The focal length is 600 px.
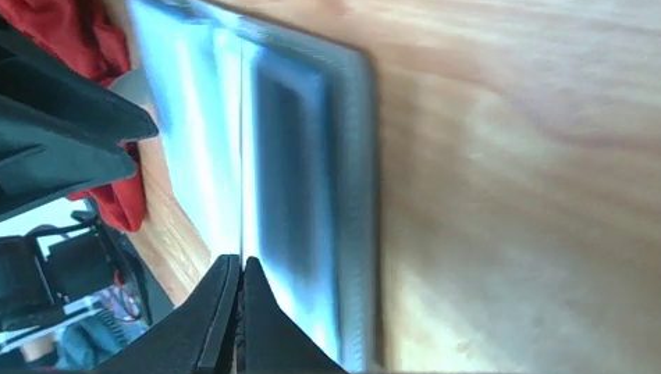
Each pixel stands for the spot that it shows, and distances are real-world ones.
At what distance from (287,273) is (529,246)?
0.09 m

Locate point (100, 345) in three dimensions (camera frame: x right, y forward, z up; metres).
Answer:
(-0.379, 0.946, -0.261)

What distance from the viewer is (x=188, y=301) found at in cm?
10.7

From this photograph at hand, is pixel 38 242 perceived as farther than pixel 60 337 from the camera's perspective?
No

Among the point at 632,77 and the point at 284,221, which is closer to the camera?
the point at 632,77

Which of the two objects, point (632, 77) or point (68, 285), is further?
point (68, 285)

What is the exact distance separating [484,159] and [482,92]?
0.01 meters

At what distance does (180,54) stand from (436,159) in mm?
117

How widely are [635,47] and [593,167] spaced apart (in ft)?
0.06

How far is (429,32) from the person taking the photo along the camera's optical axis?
0.11 meters

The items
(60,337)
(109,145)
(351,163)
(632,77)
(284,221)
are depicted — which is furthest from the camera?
(60,337)

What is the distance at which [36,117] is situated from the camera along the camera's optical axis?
0.23 metres

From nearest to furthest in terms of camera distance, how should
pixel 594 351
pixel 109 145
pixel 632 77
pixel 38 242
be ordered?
pixel 632 77 → pixel 594 351 → pixel 109 145 → pixel 38 242

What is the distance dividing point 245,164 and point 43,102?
4.64 inches

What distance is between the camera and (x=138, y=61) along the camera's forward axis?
29.5cm

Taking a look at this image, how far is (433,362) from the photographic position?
6.06 inches

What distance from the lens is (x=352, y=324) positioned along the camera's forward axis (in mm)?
170

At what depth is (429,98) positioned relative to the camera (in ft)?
0.40

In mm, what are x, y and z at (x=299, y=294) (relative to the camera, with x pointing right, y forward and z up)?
(-10, 186, -33)

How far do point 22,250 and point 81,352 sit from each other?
464mm

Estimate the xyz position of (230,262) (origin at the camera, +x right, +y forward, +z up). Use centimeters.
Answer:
(-2.3, 13.5, -1.7)

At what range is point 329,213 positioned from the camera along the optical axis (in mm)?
155

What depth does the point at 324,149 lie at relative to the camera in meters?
0.15
